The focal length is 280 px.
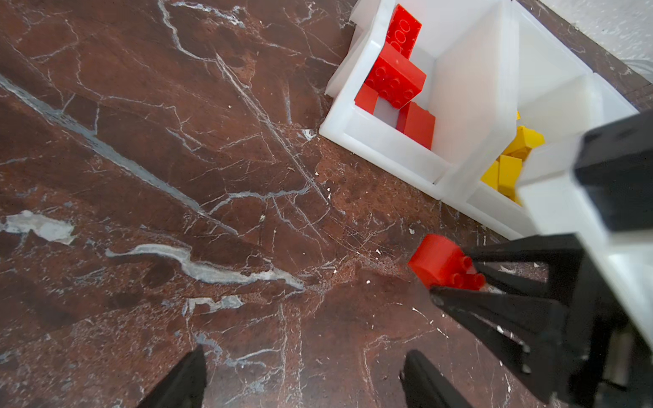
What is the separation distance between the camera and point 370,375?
0.217 m

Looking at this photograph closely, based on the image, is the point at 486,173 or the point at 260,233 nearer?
the point at 260,233

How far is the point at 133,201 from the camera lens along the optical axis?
0.561 ft

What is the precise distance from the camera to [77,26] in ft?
0.584

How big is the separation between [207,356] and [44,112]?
171mm

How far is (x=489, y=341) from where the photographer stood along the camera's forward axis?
19.4 cm

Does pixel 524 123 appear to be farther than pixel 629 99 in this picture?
No

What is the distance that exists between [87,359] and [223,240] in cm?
9.4

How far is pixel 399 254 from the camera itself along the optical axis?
0.254 m

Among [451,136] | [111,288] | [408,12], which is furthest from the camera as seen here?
[408,12]

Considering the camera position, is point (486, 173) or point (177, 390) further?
point (486, 173)

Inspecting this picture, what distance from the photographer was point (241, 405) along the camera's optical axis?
17.4 centimetres

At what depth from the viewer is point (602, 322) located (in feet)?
0.481

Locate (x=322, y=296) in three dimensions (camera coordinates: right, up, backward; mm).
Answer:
(-4, -65, -214)

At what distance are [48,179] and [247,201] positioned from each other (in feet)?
0.383

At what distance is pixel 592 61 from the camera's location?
0.527 metres

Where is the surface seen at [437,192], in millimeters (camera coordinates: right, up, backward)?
(91, 9, -248)

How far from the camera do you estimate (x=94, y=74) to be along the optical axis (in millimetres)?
176

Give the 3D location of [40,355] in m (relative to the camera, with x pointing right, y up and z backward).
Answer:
(-0.149, -0.074, -0.137)

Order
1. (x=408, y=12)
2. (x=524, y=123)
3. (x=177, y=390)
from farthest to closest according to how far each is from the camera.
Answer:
1. (x=524, y=123)
2. (x=408, y=12)
3. (x=177, y=390)

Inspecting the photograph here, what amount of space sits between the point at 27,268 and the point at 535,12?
26.44 inches

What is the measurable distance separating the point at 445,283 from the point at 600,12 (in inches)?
25.33
